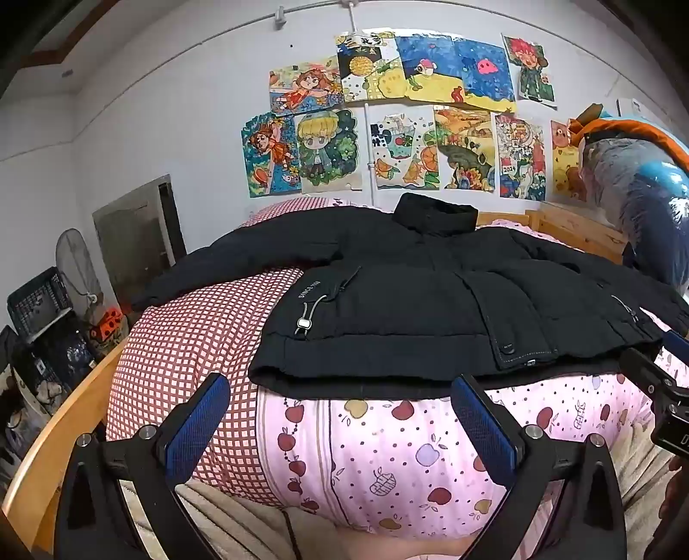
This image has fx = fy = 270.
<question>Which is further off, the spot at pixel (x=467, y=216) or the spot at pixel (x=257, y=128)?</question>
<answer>The spot at pixel (x=257, y=128)</answer>
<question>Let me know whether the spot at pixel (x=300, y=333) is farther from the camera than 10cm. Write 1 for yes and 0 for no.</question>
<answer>1</answer>
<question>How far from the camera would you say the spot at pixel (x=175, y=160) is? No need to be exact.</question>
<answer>102cm</answer>
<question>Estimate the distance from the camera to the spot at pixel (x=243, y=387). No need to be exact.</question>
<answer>25cm</answer>
